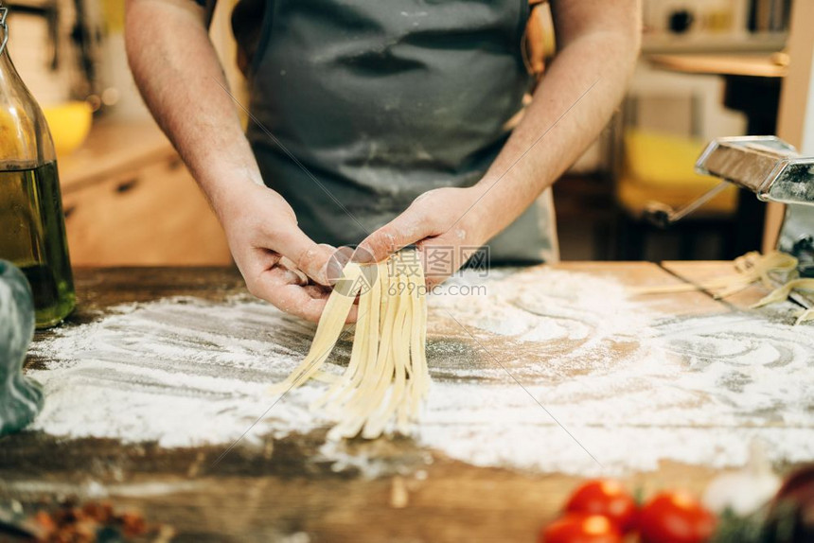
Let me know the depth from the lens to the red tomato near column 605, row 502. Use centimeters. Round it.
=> about 63 centimeters
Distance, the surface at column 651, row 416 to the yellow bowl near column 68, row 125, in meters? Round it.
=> about 1.29 meters
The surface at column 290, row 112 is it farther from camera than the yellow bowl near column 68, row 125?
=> nope
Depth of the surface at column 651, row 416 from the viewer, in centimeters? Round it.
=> about 76 centimeters
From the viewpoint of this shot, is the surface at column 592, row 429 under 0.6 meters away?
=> nope
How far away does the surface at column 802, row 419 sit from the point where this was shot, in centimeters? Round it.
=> about 76 centimeters
